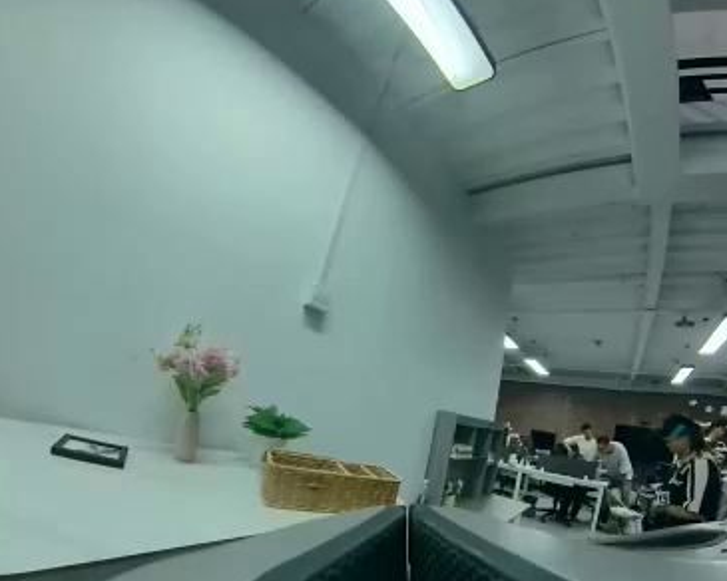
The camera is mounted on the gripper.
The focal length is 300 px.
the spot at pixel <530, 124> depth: 159 cm
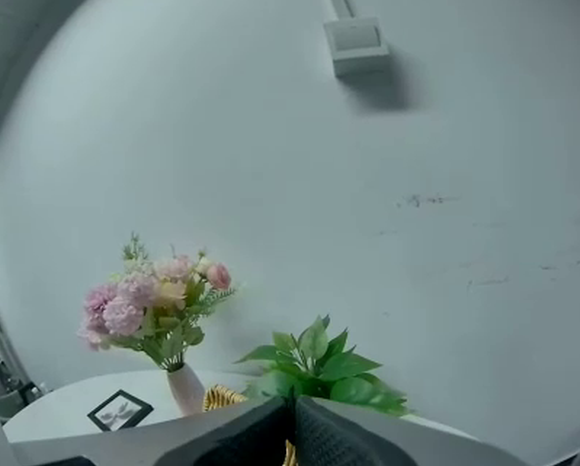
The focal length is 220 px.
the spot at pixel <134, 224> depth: 48 cm
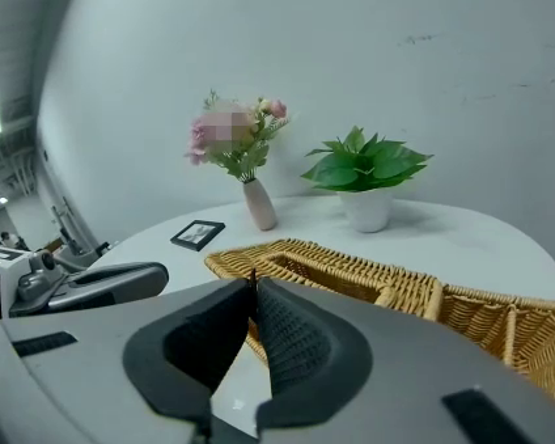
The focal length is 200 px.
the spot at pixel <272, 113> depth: 38 cm
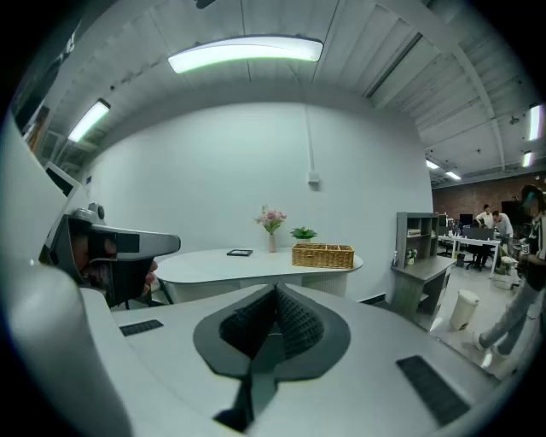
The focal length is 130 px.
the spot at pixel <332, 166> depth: 112 cm
